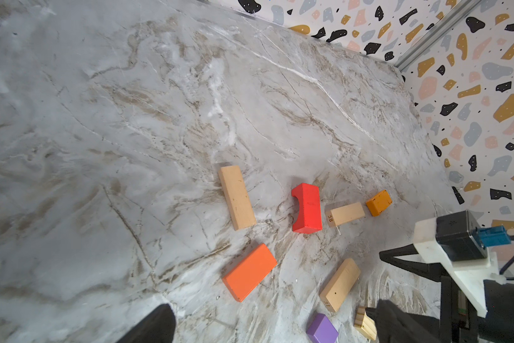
[request] To stop the purple cube located at 322,332 from being pushed sideways into the orange block located at 243,278, which side of the purple cube located at 322,332 should a stopper go on, left or right, as the camera sees it?
[reply] left
[request] If the orange block located at 243,278 tows the purple cube located at 322,332 behind it, which way is the pair heading in the image, left or right?
[reply] left
[request] Measuring in pixels up from the bottom edge of the photo, is the orange block located at 243,278 at a lesser height than the red block located at 307,224?
[reply] yes
